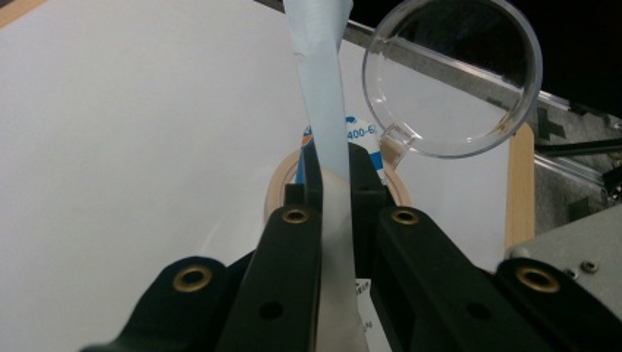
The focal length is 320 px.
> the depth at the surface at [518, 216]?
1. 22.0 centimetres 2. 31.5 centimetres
2
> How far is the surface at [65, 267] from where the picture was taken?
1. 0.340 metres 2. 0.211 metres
2
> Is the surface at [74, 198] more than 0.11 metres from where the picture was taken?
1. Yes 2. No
1
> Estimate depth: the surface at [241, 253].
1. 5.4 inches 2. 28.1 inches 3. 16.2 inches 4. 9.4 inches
4
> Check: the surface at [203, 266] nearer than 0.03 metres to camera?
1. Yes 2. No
2
